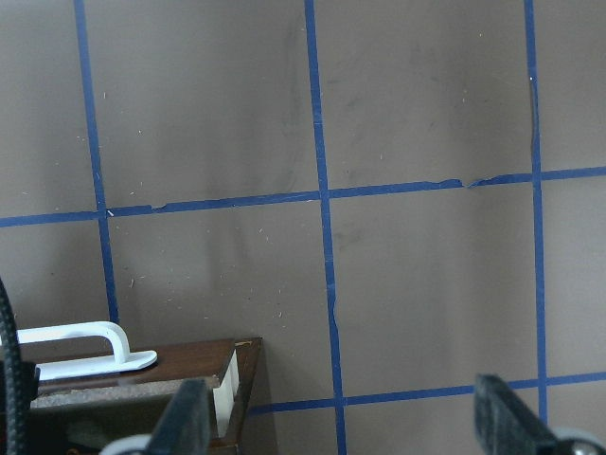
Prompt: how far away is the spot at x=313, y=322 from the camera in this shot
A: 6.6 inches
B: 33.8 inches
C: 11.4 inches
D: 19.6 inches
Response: D: 19.6 inches

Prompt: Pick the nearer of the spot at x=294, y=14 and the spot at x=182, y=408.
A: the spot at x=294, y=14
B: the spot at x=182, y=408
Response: B: the spot at x=182, y=408

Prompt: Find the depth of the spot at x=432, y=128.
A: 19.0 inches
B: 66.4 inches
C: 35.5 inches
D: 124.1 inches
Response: A: 19.0 inches

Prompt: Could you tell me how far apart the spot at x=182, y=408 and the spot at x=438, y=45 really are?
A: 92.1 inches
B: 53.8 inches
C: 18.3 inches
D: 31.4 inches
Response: C: 18.3 inches

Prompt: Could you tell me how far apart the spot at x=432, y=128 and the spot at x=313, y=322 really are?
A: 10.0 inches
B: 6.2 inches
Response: A: 10.0 inches

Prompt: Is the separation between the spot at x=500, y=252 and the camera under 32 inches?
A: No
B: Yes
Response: B: Yes

